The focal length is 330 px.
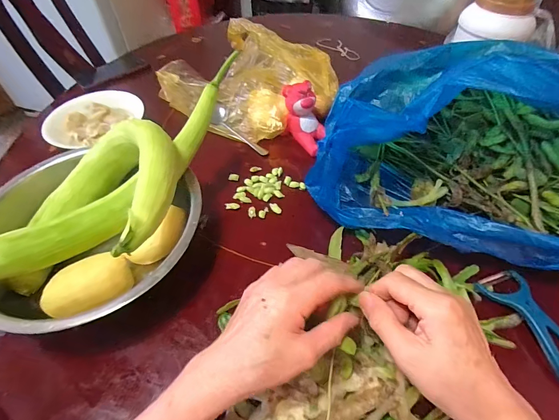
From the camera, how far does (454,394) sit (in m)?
0.225

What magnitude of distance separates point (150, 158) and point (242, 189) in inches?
7.53

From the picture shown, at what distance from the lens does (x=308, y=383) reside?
33.0 centimetres

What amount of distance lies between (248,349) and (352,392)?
0.459ft

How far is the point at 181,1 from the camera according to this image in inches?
59.40

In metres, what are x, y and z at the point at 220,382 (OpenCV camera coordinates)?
(-0.044, 0.129, 0.245)

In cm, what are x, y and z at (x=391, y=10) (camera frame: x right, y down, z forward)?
(42.8, -76.6, 125.6)

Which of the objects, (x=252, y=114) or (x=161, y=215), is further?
(x=252, y=114)

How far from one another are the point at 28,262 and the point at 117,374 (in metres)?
0.164

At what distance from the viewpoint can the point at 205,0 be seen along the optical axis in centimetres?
161.1

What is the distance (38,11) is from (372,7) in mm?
1131

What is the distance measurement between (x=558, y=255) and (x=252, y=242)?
14.71 inches

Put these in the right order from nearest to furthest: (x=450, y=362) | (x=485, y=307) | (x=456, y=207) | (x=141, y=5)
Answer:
(x=450, y=362) → (x=485, y=307) → (x=456, y=207) → (x=141, y=5)

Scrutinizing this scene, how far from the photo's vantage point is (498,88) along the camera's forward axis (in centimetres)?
35.3

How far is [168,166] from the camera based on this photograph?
367 millimetres

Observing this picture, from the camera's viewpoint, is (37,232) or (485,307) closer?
(37,232)

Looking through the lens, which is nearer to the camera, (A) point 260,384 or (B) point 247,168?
(A) point 260,384

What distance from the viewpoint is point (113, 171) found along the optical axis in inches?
18.11

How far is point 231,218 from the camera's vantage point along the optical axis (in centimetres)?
49.4

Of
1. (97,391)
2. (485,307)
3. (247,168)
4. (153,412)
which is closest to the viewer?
(153,412)

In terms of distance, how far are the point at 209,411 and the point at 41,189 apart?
0.409 metres

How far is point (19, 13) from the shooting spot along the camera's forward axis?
83.5cm

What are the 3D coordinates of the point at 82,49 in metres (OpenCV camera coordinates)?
(-0.647, -0.525, 1.073)
